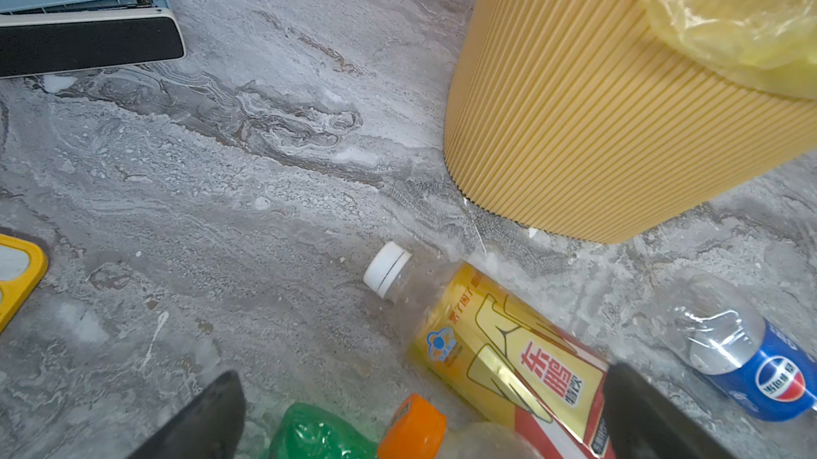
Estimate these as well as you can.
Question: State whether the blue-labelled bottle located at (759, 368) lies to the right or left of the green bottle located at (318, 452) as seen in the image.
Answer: right

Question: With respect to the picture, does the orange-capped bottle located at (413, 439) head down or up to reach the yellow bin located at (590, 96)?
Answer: up

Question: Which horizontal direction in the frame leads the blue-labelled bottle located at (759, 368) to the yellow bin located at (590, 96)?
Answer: left

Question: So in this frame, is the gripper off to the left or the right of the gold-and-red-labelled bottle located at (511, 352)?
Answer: left

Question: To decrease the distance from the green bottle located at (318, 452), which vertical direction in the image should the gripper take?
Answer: down

